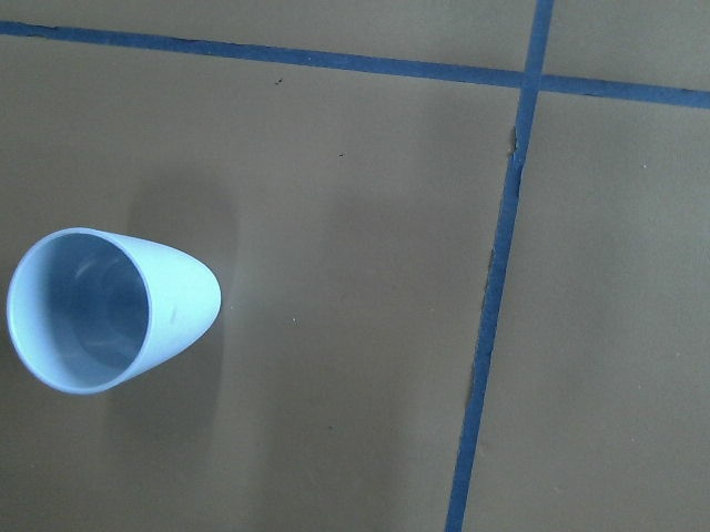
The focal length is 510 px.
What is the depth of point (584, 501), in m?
0.307
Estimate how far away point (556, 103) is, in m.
0.309
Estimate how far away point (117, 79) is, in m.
0.353
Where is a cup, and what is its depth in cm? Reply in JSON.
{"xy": [104, 305], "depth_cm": 31.1}
